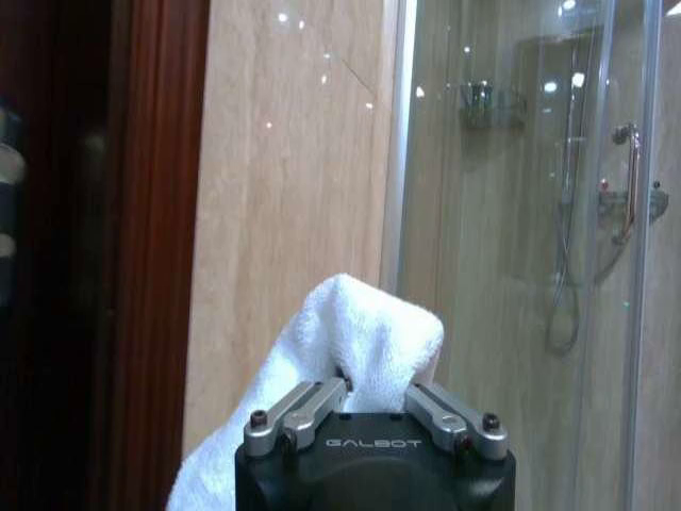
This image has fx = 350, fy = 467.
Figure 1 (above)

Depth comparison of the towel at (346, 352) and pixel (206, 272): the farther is pixel (206, 272).
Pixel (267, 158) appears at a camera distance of 45.4 cm.
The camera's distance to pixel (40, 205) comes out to 33.1 cm.
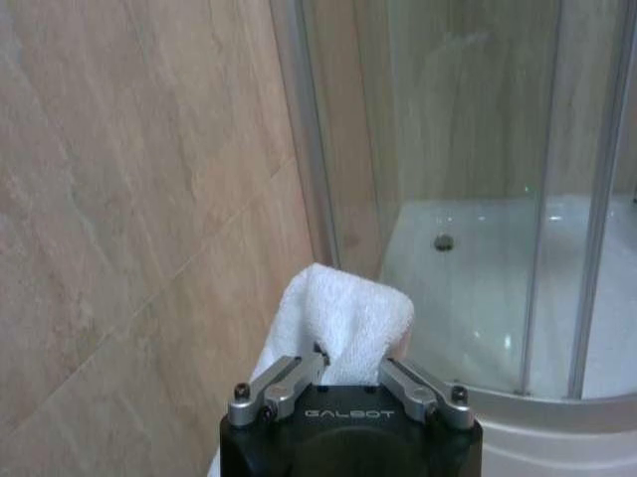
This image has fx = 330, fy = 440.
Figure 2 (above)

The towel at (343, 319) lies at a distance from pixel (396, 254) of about 48.0 cm.
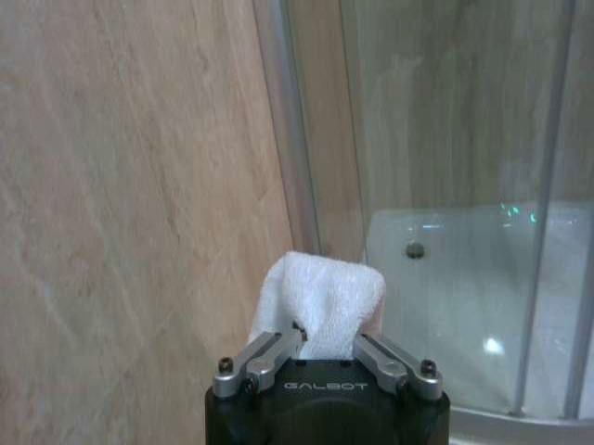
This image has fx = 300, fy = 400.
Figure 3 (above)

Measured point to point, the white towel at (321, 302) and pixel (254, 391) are 5.7 cm apart.
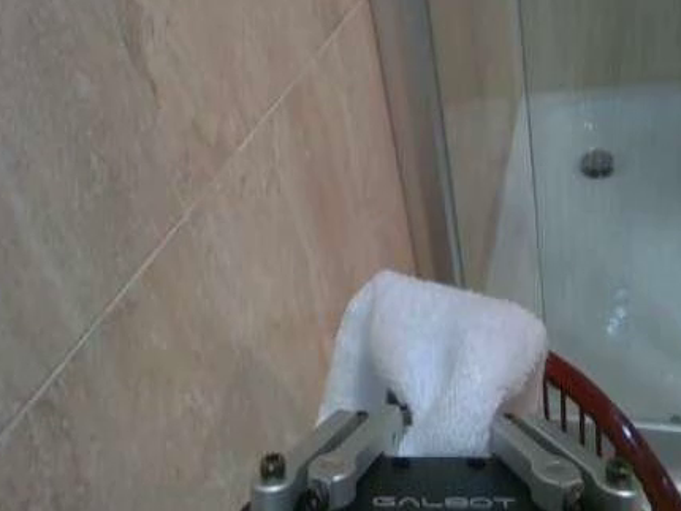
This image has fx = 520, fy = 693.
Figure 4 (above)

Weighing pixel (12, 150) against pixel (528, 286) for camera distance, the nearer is pixel (12, 150).
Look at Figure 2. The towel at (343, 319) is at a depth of 17.0 cm.
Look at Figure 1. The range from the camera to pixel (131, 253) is 30.3 cm.
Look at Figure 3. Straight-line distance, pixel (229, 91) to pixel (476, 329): 51.0 cm.
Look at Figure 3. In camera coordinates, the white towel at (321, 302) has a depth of 16.8 cm.
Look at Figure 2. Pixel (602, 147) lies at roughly 44.3 cm from the camera.
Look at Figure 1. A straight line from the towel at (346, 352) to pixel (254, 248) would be 29.9 cm long.
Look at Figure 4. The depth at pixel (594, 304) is 52.2 cm.
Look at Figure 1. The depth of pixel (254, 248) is 44.4 cm.
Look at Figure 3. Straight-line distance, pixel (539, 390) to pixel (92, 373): 67.8 cm.
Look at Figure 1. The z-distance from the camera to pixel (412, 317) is 17.4 cm.
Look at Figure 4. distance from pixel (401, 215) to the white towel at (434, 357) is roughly 32.4 cm
